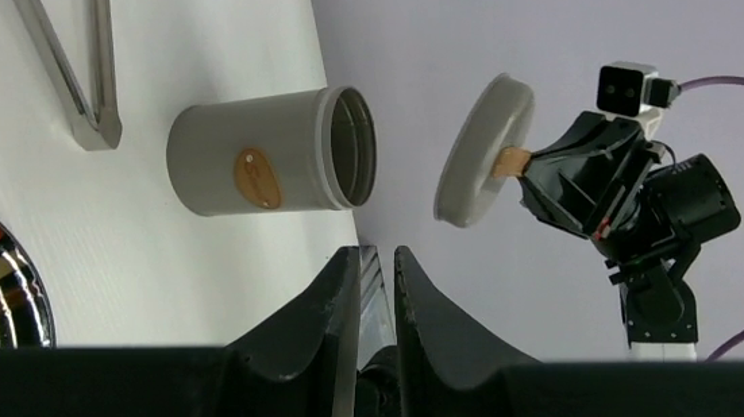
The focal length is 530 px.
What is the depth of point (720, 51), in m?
0.643
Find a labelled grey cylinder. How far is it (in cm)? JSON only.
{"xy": [286, 150], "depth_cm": 41.3}
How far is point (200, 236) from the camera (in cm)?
48.9
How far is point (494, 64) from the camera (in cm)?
73.7
